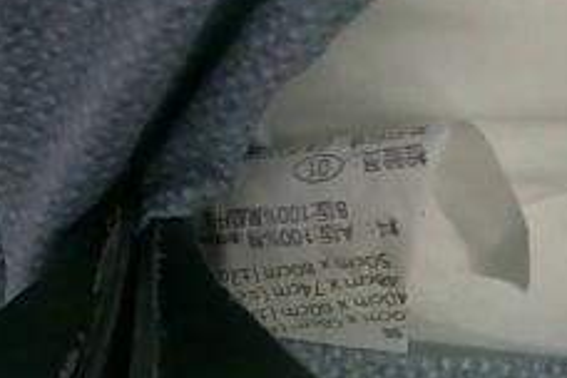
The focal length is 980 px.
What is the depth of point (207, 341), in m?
0.088
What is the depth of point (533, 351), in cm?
16.5
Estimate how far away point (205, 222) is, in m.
0.151
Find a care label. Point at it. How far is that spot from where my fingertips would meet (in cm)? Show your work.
Where the fingertips would meet: pixel (148, 208), depth ≈ 14.9 cm
Care label: pixel (322, 232), depth ≈ 15.1 cm
Ahead = object depth − fingertip depth = 15.1 − 14.9 = 0.2 cm
Right of the fingertips ≈ 2.7 cm
Down from the fingertips ≈ 0.4 cm
Total distance = √(ahead² + right² + down²) = √(0.2² + 2.7² + 0.4²) = 2.7 cm
